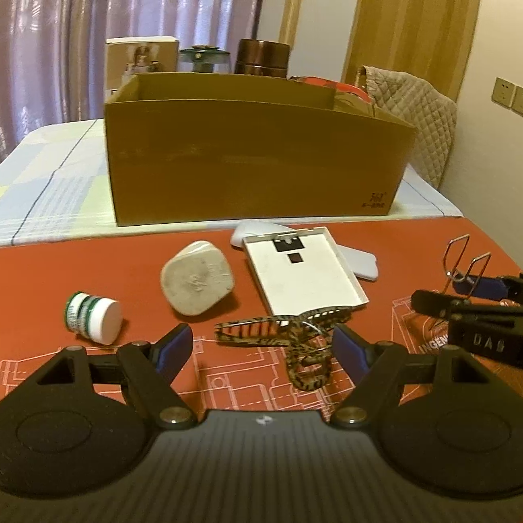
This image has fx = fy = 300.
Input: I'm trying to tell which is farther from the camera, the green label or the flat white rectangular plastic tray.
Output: The flat white rectangular plastic tray
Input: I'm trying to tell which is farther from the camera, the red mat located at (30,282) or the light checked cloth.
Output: The light checked cloth
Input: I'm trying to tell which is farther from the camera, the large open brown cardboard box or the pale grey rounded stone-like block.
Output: The large open brown cardboard box
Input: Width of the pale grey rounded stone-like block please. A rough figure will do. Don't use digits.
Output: Fifty-one millimetres
